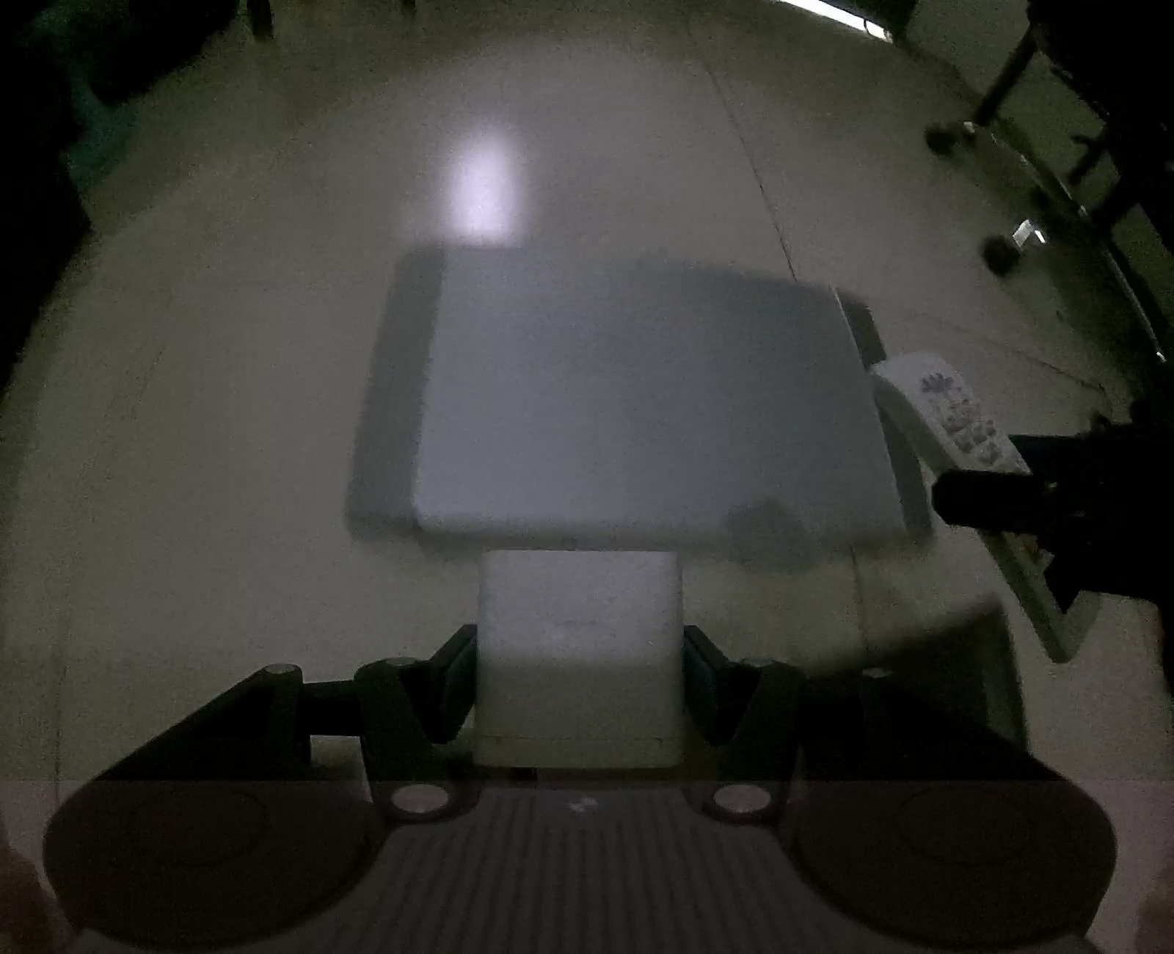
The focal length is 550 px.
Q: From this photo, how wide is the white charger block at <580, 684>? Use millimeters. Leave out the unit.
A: 50
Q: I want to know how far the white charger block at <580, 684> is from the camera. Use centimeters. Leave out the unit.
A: 12.7
